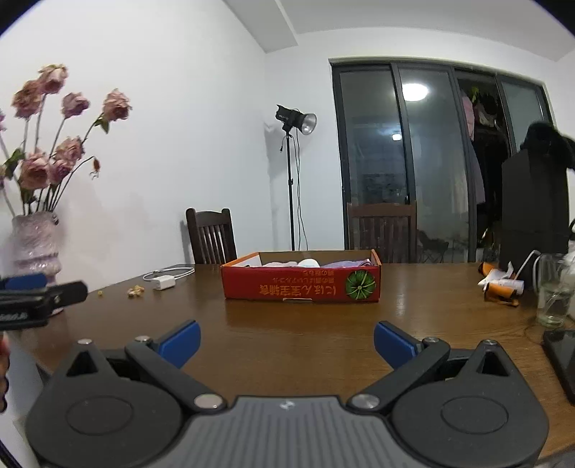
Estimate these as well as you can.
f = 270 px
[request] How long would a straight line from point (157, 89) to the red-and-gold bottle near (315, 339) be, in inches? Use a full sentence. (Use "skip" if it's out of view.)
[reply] skip
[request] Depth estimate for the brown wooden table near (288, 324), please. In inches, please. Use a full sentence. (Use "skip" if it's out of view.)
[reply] From the viewpoint of this photo, the brown wooden table near (288, 324) is 16 in away.
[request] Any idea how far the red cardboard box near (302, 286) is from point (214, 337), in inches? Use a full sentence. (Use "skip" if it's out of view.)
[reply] A string stretched from the red cardboard box near (302, 286) to point (214, 337) would measure 8 in.
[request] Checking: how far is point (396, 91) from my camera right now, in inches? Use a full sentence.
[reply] From the look of it, point (396, 91) is 73 in from the camera.
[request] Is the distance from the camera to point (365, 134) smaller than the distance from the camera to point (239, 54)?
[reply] no
